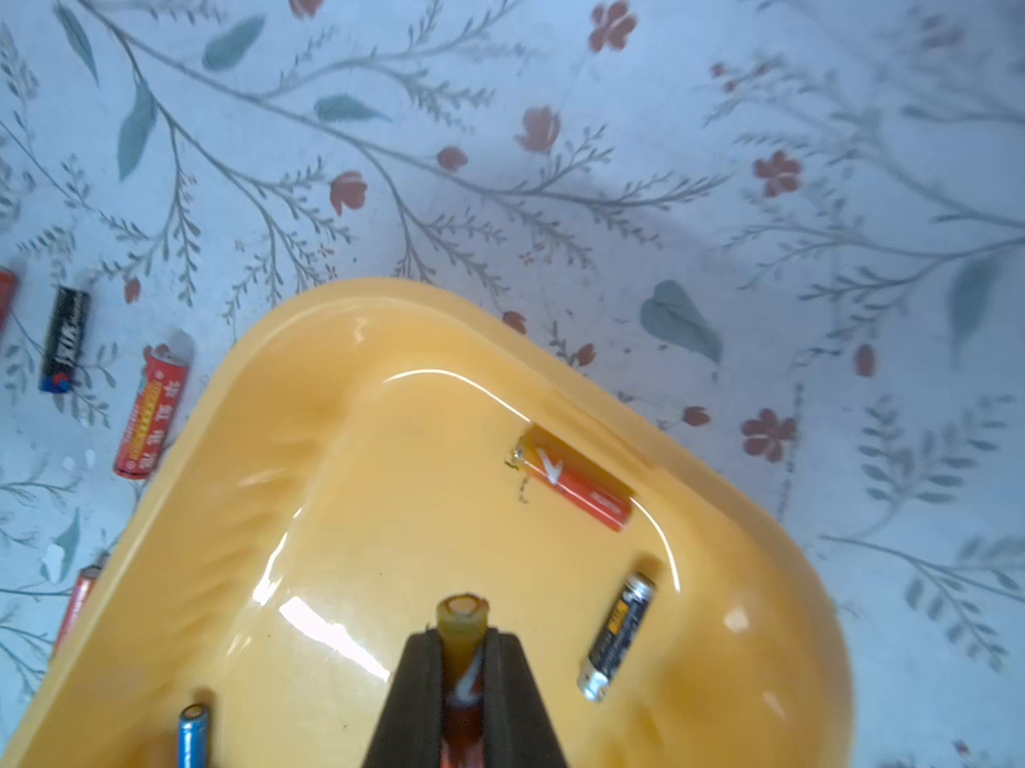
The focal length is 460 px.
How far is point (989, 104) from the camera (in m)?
0.14
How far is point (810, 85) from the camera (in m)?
0.15
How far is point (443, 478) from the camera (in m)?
0.17
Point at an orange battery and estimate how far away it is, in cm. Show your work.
Pixel: (542, 454)
Edges: (518, 442), (630, 511)
Size in pixels = sqrt((630 - 518)**2 + (511 - 442)**2) = 132 px
Real size ~ 4.3 cm
Distance from the camera = focal length * real size / size in pixels = 460 * 4.3 / 132 = 15.0 cm
